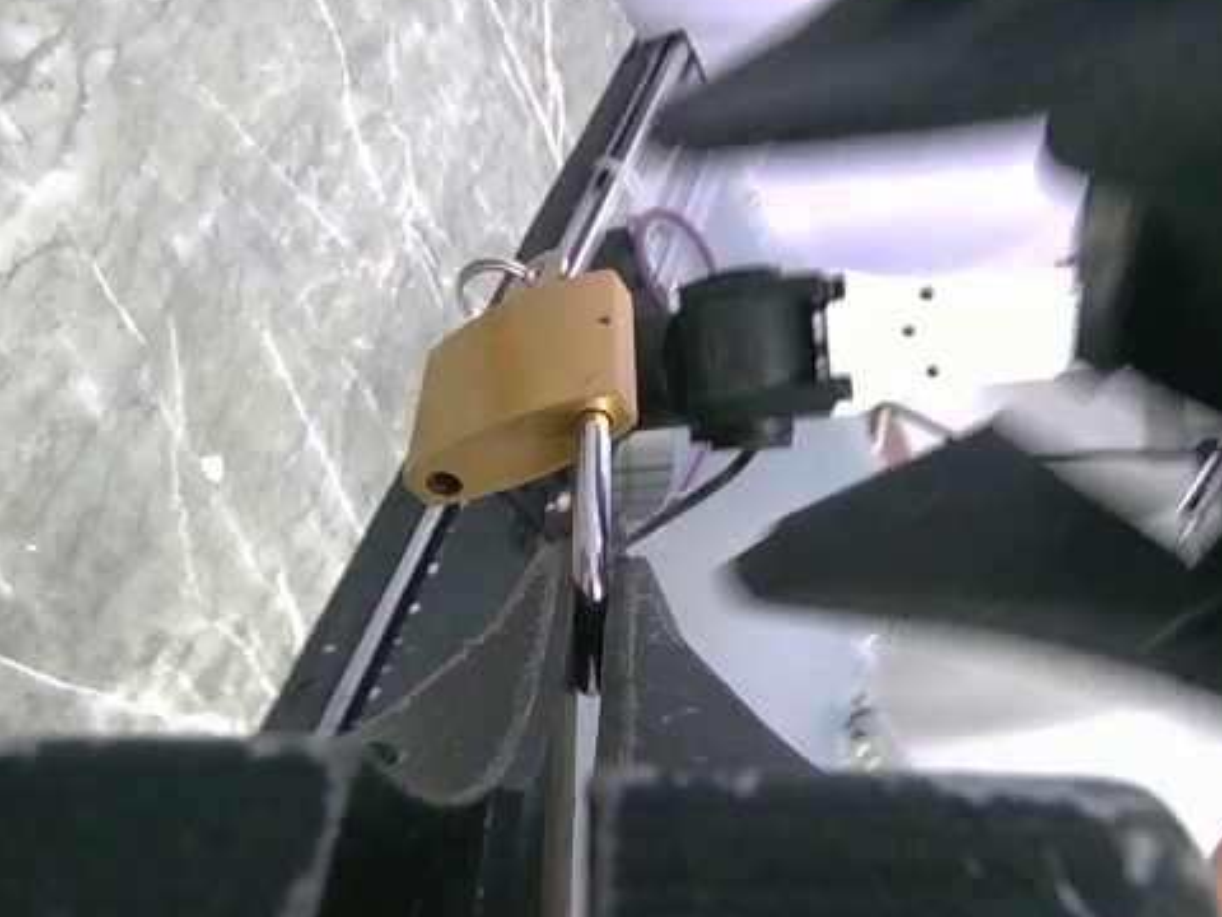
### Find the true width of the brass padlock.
Roughly 1.3 inches.

